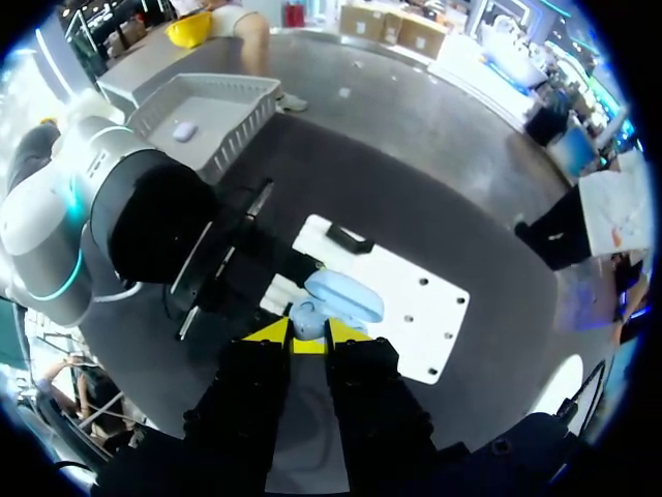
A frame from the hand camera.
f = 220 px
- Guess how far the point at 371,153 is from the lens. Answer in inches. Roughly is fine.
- 14 inches
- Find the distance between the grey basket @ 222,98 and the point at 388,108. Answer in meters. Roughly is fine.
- 1.45 meters
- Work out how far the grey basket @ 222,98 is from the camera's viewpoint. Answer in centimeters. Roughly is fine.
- 40 centimeters
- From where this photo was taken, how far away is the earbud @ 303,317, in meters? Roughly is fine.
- 0.12 meters
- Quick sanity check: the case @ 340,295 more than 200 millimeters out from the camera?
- no
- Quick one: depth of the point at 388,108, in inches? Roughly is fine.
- 56 inches
